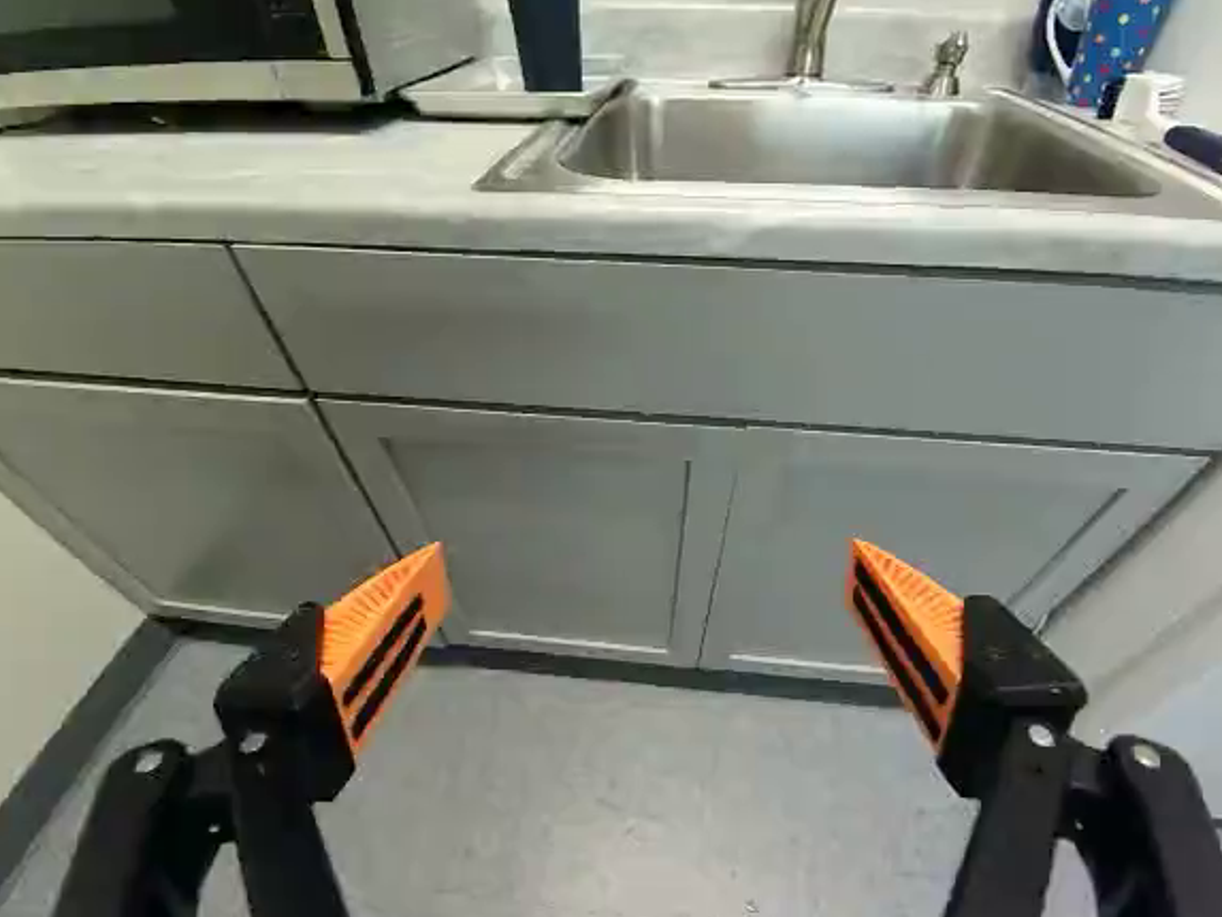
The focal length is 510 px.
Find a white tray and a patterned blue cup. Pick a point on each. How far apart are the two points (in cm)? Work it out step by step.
White tray: at (459, 101), depth ~ 56.9 cm
Patterned blue cup: at (1120, 37), depth ~ 59.1 cm
Difference across the image ~ 79.3 cm
Depth difference = 59.1 - 56.9 = 2.2 cm
Distance = sqrt(difference across the image**2 + depth difference**2) = sqrt(79.3**2 + 2.2**2) = 79.3 cm
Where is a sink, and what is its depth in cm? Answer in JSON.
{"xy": [834, 150], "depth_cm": 73.2}
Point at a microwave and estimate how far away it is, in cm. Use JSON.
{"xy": [133, 7], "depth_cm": 47.2}
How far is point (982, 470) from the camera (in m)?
0.517
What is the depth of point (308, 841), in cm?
8.8
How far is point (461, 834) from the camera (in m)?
0.812
